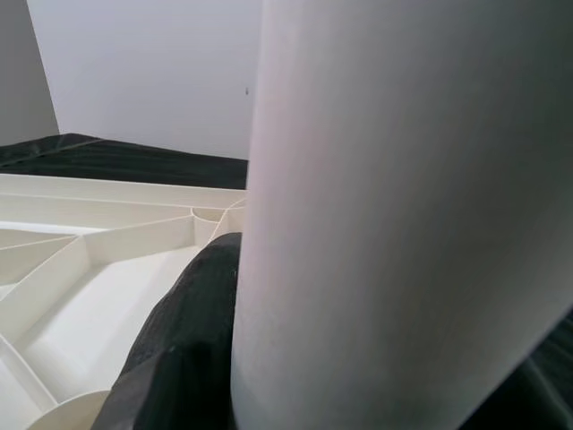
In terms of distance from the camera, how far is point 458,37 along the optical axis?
0.132ft

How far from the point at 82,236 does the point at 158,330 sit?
0.289 metres

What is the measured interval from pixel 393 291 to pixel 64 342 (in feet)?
0.814

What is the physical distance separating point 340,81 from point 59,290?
0.999 ft

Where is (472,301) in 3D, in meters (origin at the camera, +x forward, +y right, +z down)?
(0.052, 0.027, 0.013)

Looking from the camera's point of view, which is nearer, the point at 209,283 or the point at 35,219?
the point at 209,283

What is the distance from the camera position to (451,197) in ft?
0.151

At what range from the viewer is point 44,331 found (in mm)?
237

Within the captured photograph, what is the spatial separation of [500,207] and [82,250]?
12.88 inches

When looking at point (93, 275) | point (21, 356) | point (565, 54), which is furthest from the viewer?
point (93, 275)

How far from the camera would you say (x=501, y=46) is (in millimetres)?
39

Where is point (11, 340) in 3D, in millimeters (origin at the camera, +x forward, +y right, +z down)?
(228, -174, 83)

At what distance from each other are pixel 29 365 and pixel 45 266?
87 millimetres

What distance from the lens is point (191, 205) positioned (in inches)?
13.99

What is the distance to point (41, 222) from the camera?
1.181 ft

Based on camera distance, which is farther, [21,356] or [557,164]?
[21,356]

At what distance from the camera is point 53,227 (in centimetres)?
35.7

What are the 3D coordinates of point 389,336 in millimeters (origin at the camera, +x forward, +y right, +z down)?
(55, 16, 19)

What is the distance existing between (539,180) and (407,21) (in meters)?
0.025

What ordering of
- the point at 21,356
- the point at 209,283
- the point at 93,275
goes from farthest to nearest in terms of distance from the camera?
the point at 93,275
the point at 21,356
the point at 209,283

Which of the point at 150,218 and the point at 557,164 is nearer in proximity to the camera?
the point at 557,164

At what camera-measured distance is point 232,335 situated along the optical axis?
6.0 centimetres

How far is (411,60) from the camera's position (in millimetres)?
42
